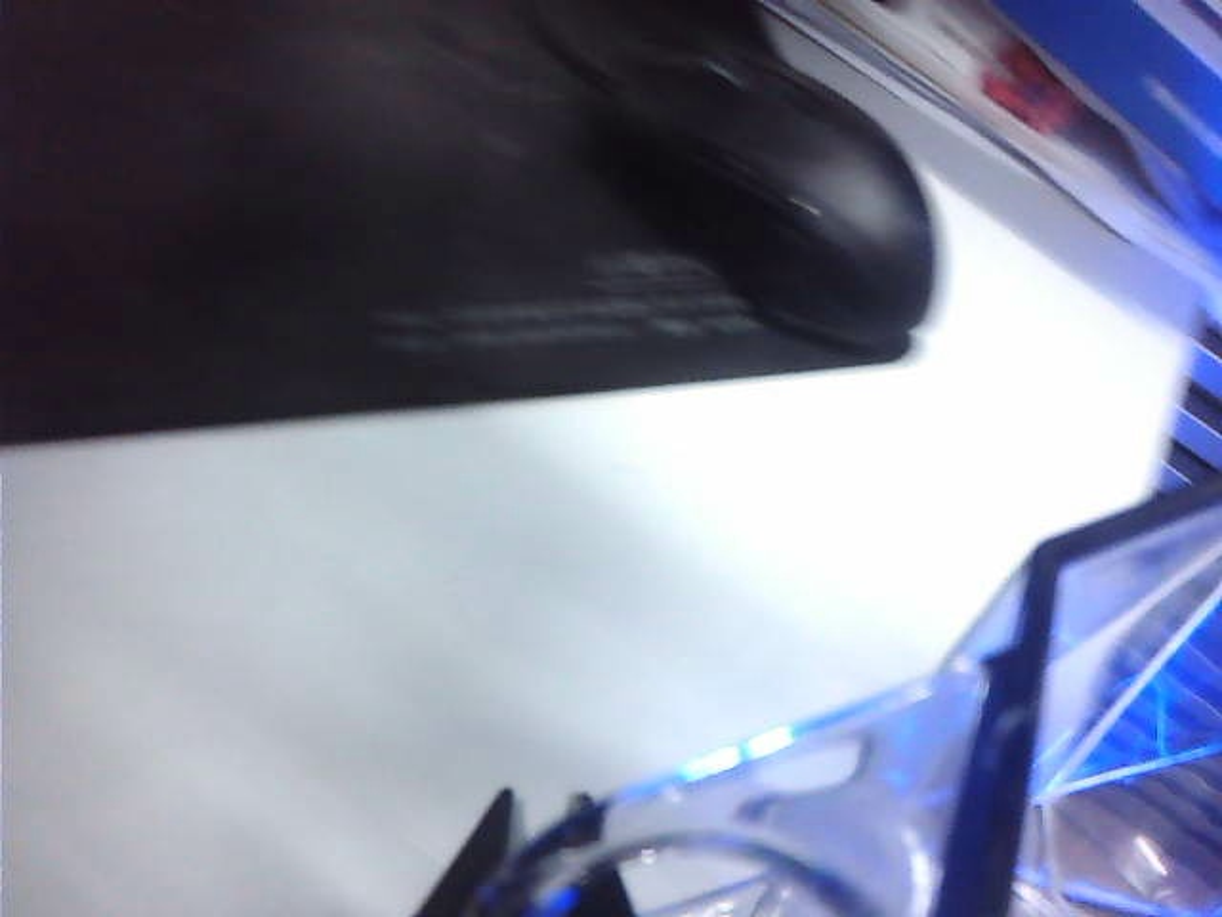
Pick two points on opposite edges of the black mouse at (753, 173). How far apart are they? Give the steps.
Physical size ≈ 5.8 cm
Edges: (690, 247), (826, 90)
Size in pixels = sqrt((826 - 690)^2 + (247 - 90)^2) = 208 px
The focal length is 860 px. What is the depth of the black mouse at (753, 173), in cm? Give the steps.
Distance from the camera = focal length * physical size / size in pixels = 860 * 5.8 / 208 = 24.0 cm
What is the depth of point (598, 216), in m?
0.254
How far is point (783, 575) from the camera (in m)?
0.212
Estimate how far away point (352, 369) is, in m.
0.206
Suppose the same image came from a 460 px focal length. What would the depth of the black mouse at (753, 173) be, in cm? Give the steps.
Distance from the camera = focal length * physical size / size in pixels = 460 * 5.8 / 208 = 12.8 cm
